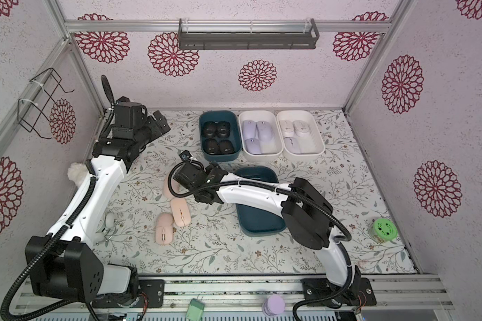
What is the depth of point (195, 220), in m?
0.900
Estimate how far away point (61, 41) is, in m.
0.951
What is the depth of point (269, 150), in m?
1.080
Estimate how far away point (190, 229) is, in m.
0.878
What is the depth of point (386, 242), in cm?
83.9
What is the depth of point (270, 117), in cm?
113.2
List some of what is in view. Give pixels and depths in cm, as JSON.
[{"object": "large purple mouse bottom", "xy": [265, 129], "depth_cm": 112.1}, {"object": "black mouse", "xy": [208, 128], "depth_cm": 113.0}, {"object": "green connector block", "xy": [196, 307], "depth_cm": 71.1}, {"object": "green round toy", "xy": [383, 229], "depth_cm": 83.0}, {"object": "purple round cap", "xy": [273, 305], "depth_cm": 65.8}]
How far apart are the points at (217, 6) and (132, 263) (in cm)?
89.8
